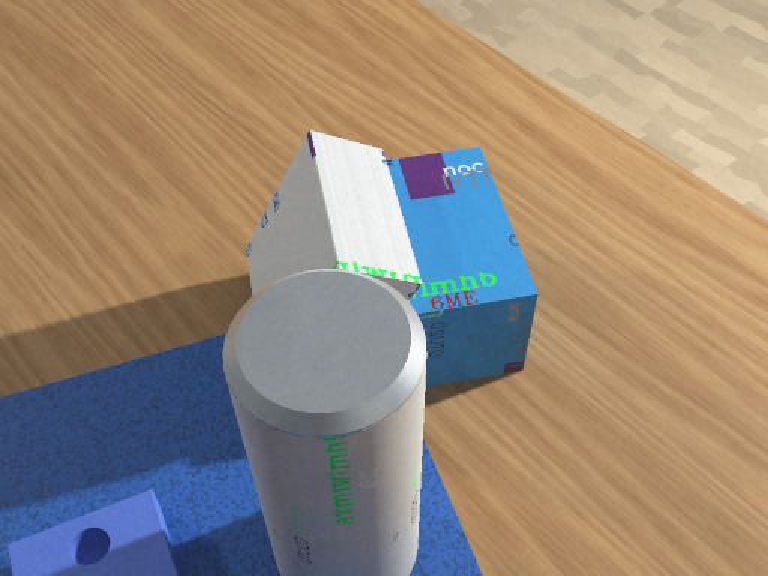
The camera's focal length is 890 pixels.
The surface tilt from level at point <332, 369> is 0 degrees.
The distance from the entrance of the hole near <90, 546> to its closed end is 0.3in.
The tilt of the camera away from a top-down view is 39 degrees.
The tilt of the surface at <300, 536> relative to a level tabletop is 90 degrees.
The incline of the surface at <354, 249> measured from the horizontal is 28 degrees.
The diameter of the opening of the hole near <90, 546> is 0.5in.
